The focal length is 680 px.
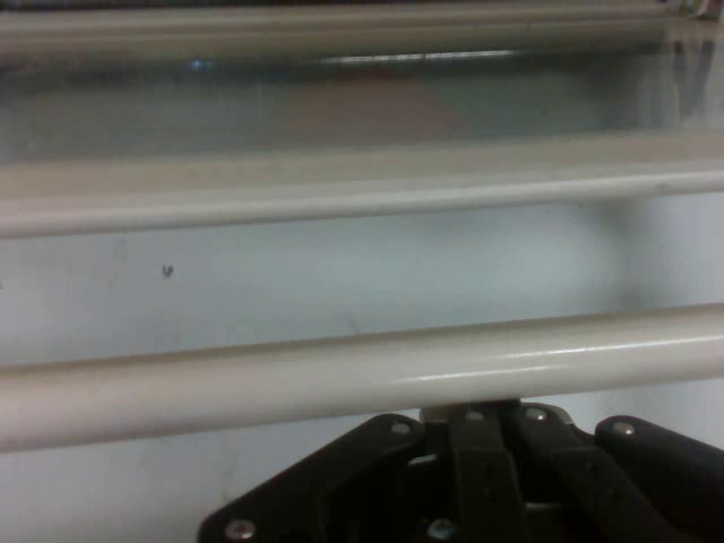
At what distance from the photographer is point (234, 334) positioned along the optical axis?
11.20 inches

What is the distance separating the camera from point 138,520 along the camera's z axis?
0.863 ft

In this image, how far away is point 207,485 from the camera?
26.9 cm

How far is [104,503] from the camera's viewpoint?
264 mm
